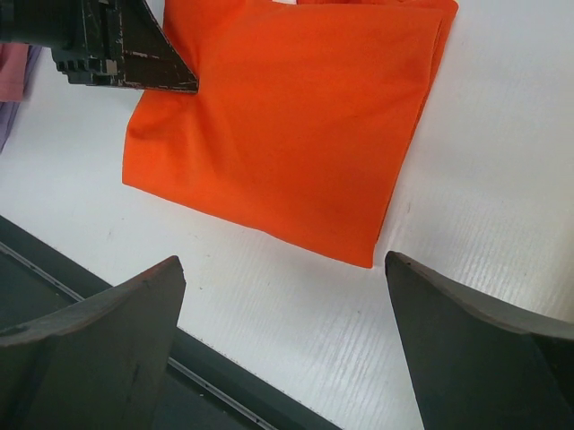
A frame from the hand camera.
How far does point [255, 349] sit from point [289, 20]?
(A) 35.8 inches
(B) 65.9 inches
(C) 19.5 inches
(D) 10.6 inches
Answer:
(D) 10.6 inches
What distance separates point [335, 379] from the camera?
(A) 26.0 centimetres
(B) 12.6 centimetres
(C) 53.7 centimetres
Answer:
(A) 26.0 centimetres
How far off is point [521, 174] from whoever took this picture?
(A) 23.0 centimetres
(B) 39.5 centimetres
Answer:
(A) 23.0 centimetres
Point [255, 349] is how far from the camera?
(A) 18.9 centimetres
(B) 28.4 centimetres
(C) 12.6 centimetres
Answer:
(B) 28.4 centimetres
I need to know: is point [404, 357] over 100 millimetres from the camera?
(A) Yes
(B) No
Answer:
(A) Yes
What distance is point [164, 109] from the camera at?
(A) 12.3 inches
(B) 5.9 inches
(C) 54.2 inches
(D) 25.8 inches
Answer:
(A) 12.3 inches
